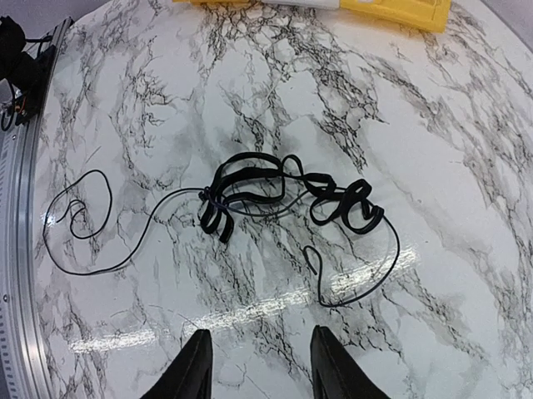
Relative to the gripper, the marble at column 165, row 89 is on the left.
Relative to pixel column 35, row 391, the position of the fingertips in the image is higher.
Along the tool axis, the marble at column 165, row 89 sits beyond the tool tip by 27.0 cm.
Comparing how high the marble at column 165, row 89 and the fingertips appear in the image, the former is higher.
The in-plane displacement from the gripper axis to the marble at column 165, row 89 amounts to 11.0 cm to the left and 6.7 cm up.
